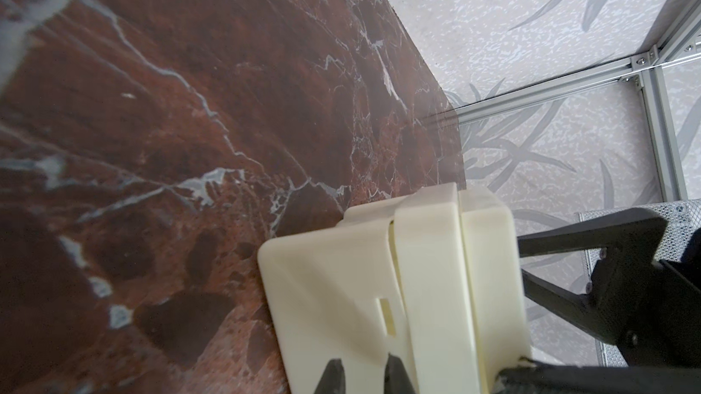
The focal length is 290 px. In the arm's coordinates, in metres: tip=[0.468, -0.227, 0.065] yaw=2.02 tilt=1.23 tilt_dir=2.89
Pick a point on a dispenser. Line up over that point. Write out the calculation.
Dispenser: at (346, 301)
Where the gripper would land: (256, 361)
Error right in the picture: about 0.001 m
Error up in the picture: about 0.021 m
Picture right, in the arm's axes = (cos(yaw), sin(yaw)) = (cos(2.02), sin(2.02)) = (-0.434, 0.901)
Picture up, in the arm's axes = (-sin(yaw), cos(yaw)) = (-0.901, -0.434)
Move = error right * picture right + error up * picture up = 0.001 * (-0.434, 0.901) + 0.021 * (-0.901, -0.434) = (-0.019, -0.008) m
Goal = tip + move = (0.468, -0.227) + (-0.019, -0.008) = (0.449, -0.235) m
Distance to move = sqrt((-0.019)^2 + (-0.008)^2) = 0.021 m
Lined up to begin with (within 0.02 m)? 0.021 >= 0.02, so no
